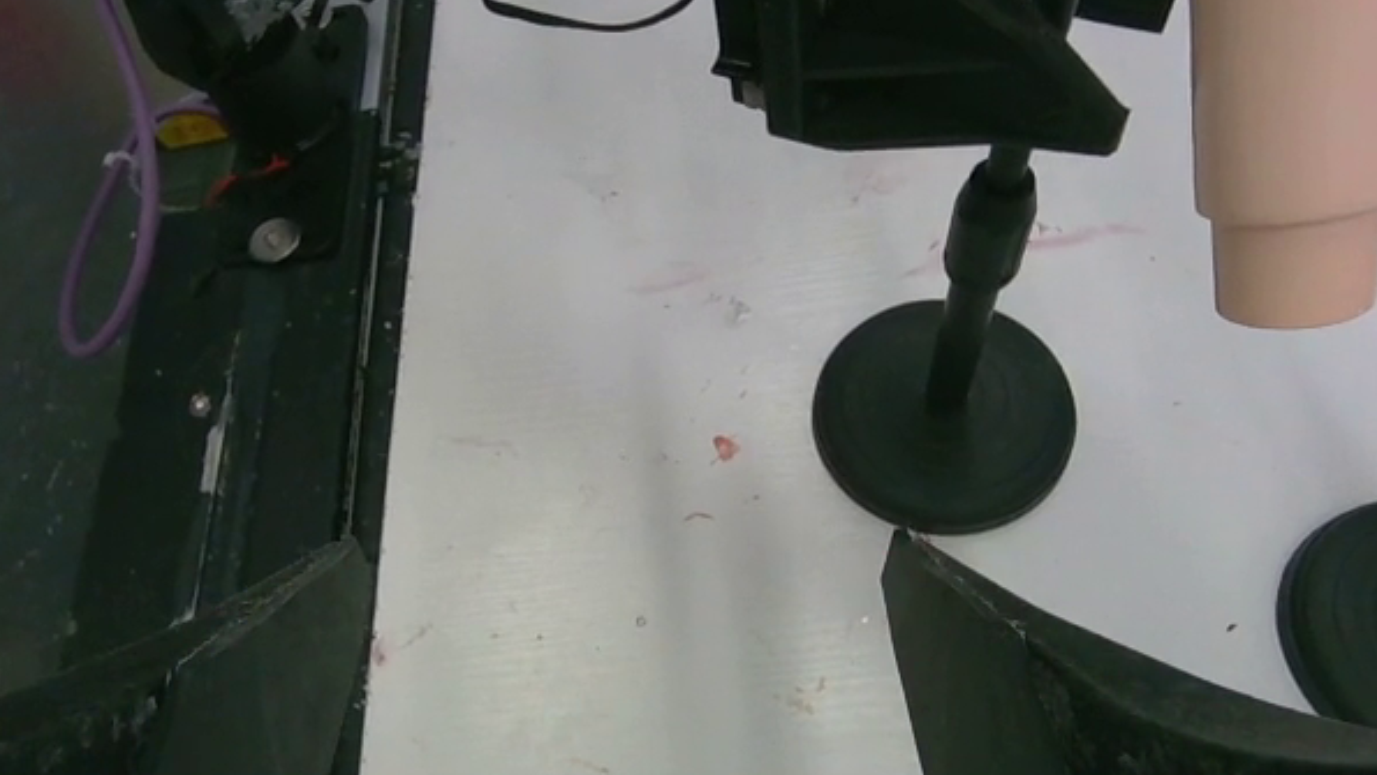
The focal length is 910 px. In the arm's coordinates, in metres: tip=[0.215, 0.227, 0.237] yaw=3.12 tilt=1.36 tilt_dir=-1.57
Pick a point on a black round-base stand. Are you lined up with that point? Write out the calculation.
Black round-base stand: pixel (1336, 600)
Where the gripper would land if lowered vertically: (713, 768)
Gap right in the image ≈ 0.233 m
Gap up in the image ≈ 0.049 m
Image right, in the arm's axes = (cos(yaw), sin(yaw)) = (cos(3.12), sin(3.12)) = (-1.000, 0.022)
Image up, in the arm's axes = (-sin(yaw), cos(yaw)) = (-0.022, -1.000)
Move = gap right · image right + gap up · image up = 0.233 · (-1.000, 0.022) + 0.049 · (-0.022, -1.000) = (-0.234, -0.044) m
Goal = tip + move = (0.215, 0.227) + (-0.234, -0.044) = (-0.019, 0.183) m
Length of the move = √((-0.234)² + (-0.044)²) = 0.238 m
Lined up (within 0.02 m)? 0.238 ≥ 0.02, so no
